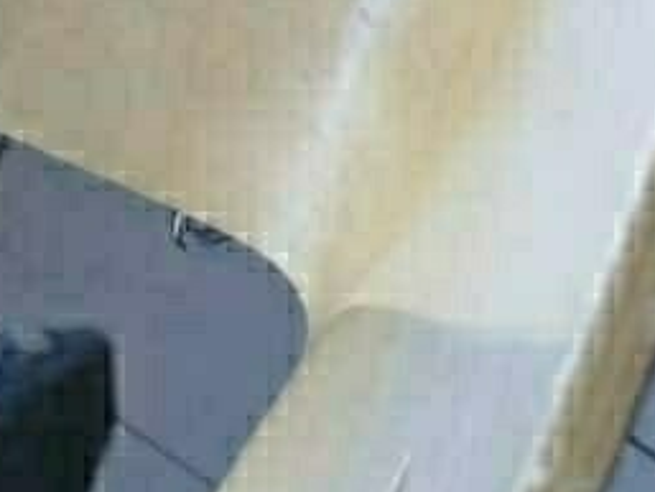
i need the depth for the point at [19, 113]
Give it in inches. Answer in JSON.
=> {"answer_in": 25.9}
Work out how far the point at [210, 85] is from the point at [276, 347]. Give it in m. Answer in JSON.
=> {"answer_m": 0.568}
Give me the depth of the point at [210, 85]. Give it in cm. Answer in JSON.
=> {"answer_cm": 63.9}
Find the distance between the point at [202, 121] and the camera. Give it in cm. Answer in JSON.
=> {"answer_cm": 64.7}
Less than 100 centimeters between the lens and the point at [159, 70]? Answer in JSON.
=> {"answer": true}
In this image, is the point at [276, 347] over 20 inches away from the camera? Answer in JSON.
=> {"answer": true}
